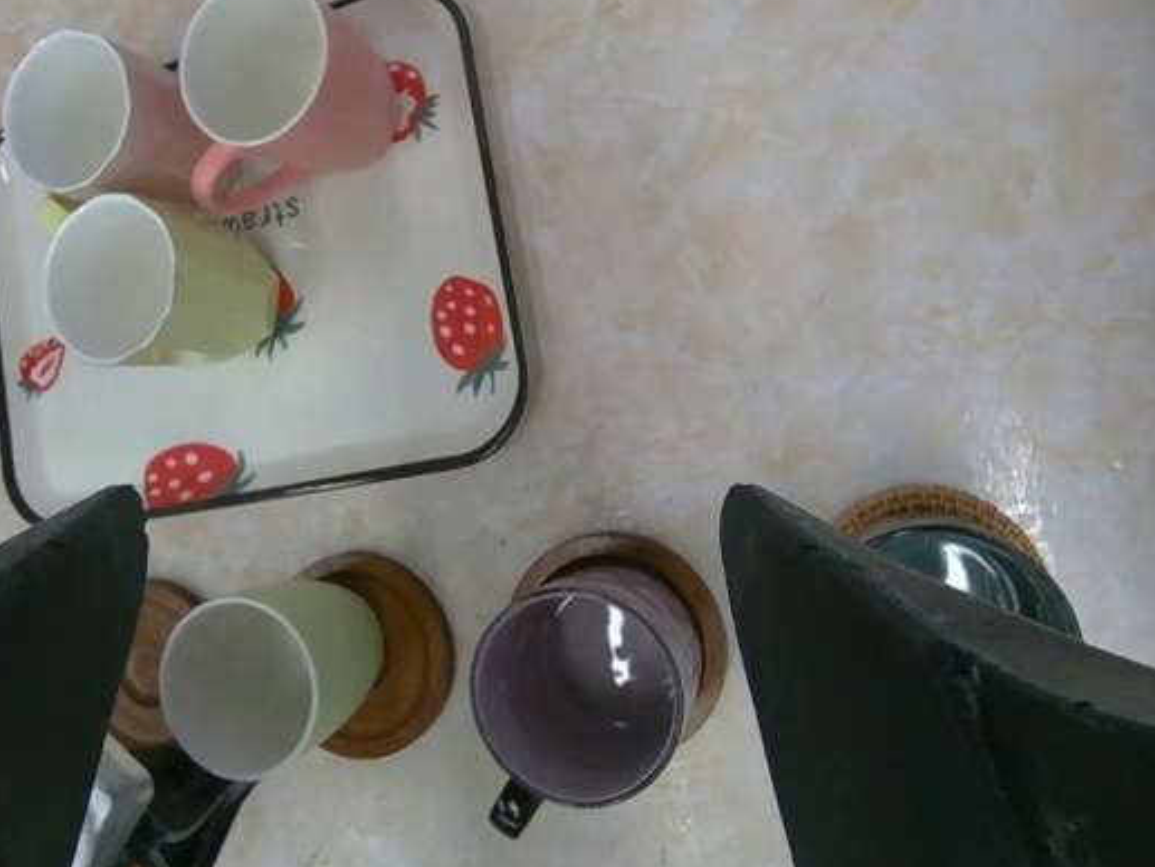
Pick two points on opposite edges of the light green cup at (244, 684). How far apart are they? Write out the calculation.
Real size ≈ 11.0 cm
Endpoints: (167, 723), (375, 619)
Size in pixels = √((375 − 167)² + (723 − 619)²) = 233 px
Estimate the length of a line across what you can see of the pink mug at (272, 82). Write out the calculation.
Real size ≈ 9.3 cm
Endpoints: (189, 113), (369, 47)
Size in pixels = √((369 − 189)² + (113 − 47)²) = 192 px
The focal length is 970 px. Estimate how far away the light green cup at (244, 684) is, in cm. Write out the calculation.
Distance from the camera = focal length × real size / size in pixels = 970 × 11.0 / 233 = 45.8 cm
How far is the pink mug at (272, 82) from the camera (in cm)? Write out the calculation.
Distance from the camera = focal length × real size / size in pixels = 970 × 9.3 / 192 = 47.0 cm
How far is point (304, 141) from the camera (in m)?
0.468
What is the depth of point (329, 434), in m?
0.544
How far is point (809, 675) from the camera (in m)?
0.111
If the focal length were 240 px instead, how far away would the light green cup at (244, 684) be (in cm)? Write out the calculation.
Distance from the camera = focal length × real size / size in pixels = 240 × 11.0 / 233 = 11.3 cm
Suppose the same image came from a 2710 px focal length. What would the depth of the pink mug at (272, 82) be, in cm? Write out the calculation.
Distance from the camera = focal length × real size / size in pixels = 2710 × 9.3 / 192 = 131.3 cm
